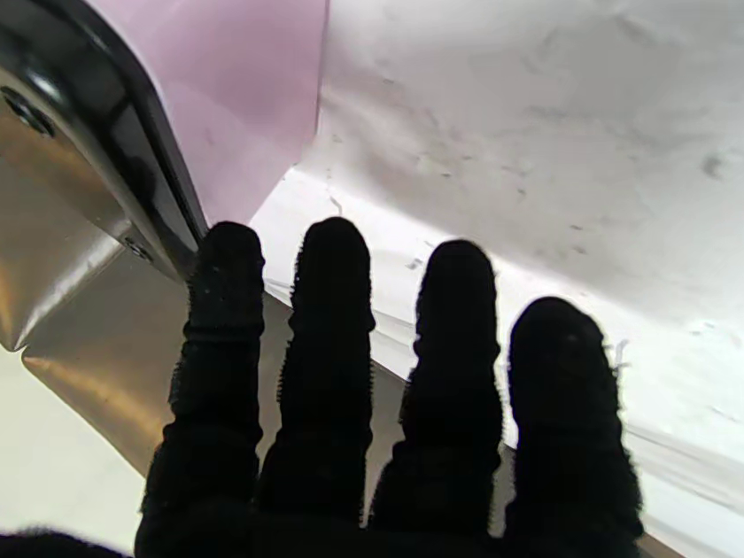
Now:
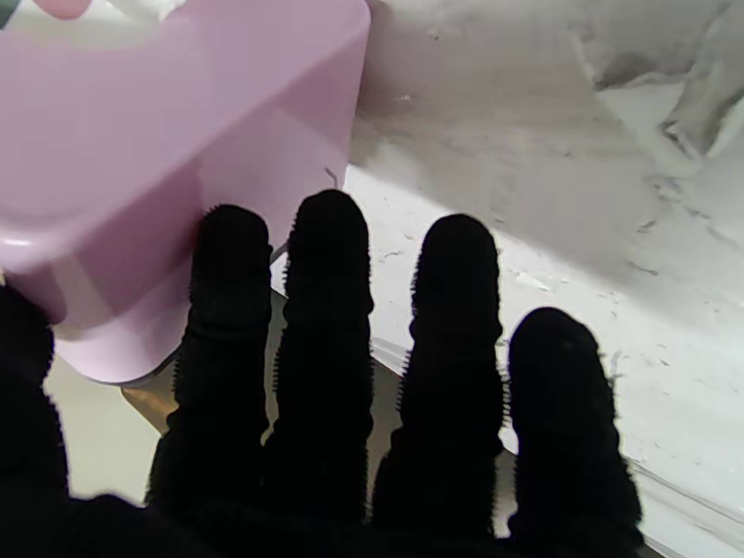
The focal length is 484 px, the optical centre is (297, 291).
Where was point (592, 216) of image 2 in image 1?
[487, 41]
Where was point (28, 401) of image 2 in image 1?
on the gripper
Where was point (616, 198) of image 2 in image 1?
[512, 2]
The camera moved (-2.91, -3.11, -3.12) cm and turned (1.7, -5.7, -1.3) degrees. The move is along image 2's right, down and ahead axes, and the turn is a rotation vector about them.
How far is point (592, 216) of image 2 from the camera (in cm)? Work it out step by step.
Same point in image 1: (487, 41)
Lens distortion: small
With the camera's turn undone = (487, 41) rotated by (-1.7, 5.7, 1.3) degrees = (547, 53)
Parallax in y = 53 - 216 = -163 px
Pixels from centre = 53 - 291 = -238 px
Depth = (focal length · move down - pixels from centre · move ahead) / parallax = (484 · (-3.11) - (-238) · (-3.12)) / (-163) = (-1505.24 - 742.56) / (-163) = -2247.8 / (-163) = 13.8 cm
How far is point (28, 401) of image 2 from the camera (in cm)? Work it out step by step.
Same point in image 1: it moves with the camera, so can't triangulate
Depth ≈ 7.9 cm
